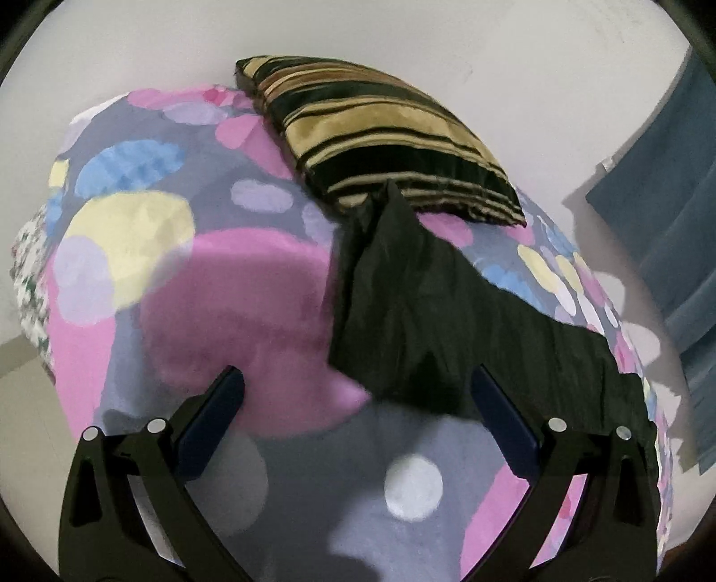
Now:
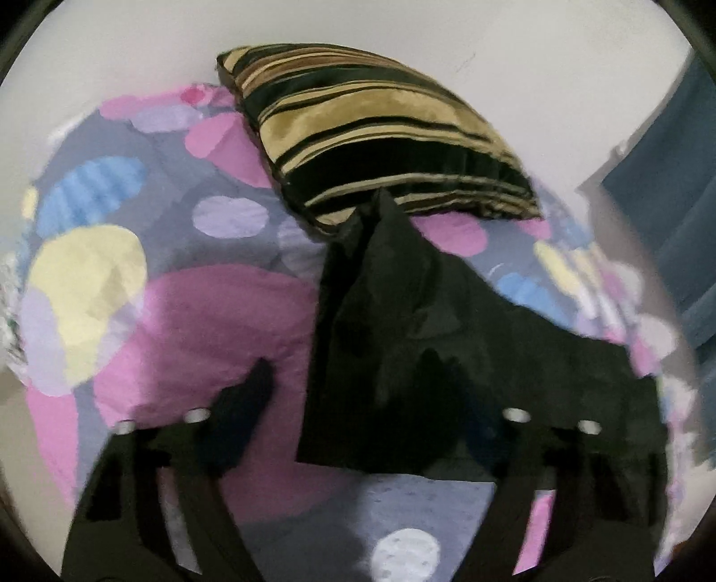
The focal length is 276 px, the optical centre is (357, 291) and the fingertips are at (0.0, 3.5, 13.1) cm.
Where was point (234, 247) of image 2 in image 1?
[269, 218]
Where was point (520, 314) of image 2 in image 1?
[502, 295]
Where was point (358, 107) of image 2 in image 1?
[370, 118]
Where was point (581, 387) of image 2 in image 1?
[560, 362]
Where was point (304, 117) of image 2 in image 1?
[324, 123]
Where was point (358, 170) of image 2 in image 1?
[369, 167]
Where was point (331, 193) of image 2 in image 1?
[348, 182]
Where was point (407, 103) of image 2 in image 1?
[409, 117]
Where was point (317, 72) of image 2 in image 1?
[334, 85]
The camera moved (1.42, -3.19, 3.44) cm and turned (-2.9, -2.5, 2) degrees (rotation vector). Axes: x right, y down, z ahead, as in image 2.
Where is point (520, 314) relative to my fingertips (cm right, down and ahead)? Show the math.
Same point in image 1: (502, 295)
Lens distortion: too large to triangulate
Depth by eye: about 18.6 cm
Right of the camera: about 12.6 cm
Down from the camera: about 1.8 cm
Offset = (right, down, depth) - fingertips = (12.6, 1.8, 18.6) - (0.0, 3.5, 13.1) = (12.6, -1.7, 5.5) cm
Would closing now pinch that exact spot? no
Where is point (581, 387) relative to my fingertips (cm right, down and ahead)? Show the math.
Same point in image 1: (560, 362)
Lens distortion: too large to triangulate
Depth by eye: about 17.0 cm
Right of the camera: about 19.6 cm
Down from the camera: about 8.4 cm
Offset = (right, down, depth) - fingertips = (19.6, 8.4, 17.0) - (0.0, 3.5, 13.1) = (19.6, 4.9, 3.9) cm
Would closing now pinch that exact spot? no
